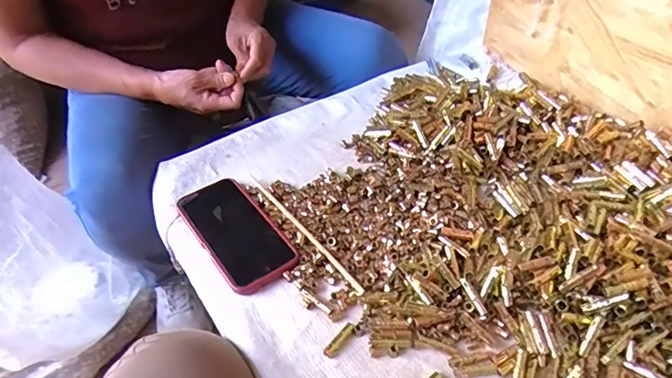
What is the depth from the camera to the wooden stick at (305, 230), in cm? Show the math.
Edges: (251, 175), (363, 294)
True size across the view ≈ 18.9 cm
Size in the image = √((363 - 251)² + (294 - 175)²) = 163 px
Focal length ≈ 460 px
Distance = focal length · true size / size in the image = 460 · 18.9 / 163 = 53.3 cm
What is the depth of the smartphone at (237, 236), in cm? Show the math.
Edges: (206, 186), (272, 282)
True size across the view ≈ 13.5 cm
Size in the image = √((272 - 206)² + (282 - 186)²) = 116 px
Distance = focal length · true size / size in the image = 460 · 13.5 / 116 = 53.5 cm
